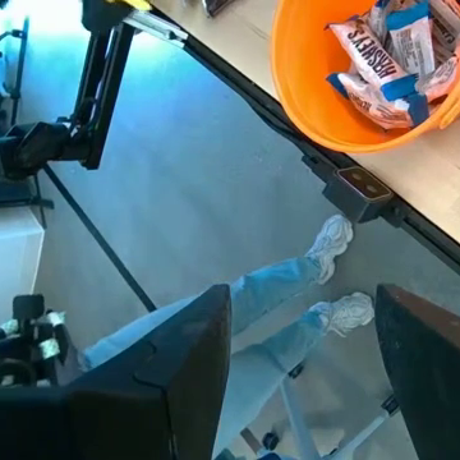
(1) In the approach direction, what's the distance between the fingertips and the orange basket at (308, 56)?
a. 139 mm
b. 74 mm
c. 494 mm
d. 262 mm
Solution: d
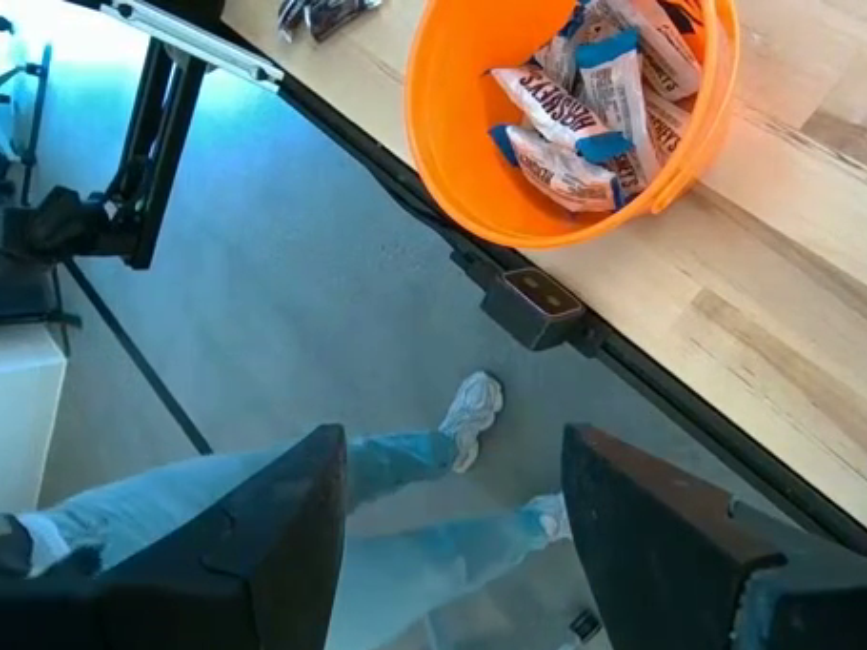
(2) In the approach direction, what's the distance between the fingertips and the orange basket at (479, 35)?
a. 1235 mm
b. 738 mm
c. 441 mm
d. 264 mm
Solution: d
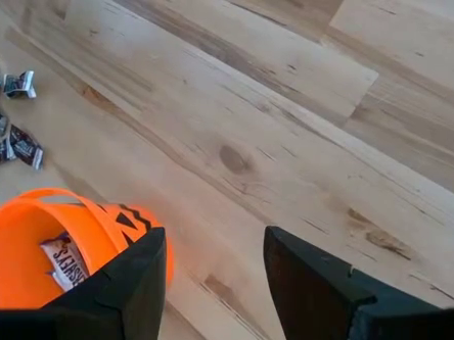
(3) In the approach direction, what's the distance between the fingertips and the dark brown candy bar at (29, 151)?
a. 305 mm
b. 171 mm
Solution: a
